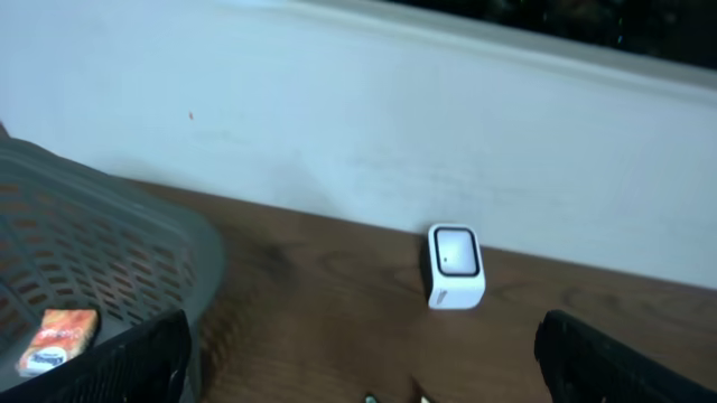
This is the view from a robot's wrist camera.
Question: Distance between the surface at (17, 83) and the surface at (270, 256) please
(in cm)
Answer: roughly 48.4 cm

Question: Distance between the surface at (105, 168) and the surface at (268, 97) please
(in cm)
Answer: roughly 38.0 cm

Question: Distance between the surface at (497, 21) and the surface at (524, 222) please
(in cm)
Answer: roughly 33.9 cm

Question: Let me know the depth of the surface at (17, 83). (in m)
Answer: Looks like 0.571 m.

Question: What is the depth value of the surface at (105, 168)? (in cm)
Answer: The camera is 67.6 cm from the surface at (105, 168).

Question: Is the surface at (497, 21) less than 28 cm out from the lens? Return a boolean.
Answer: False

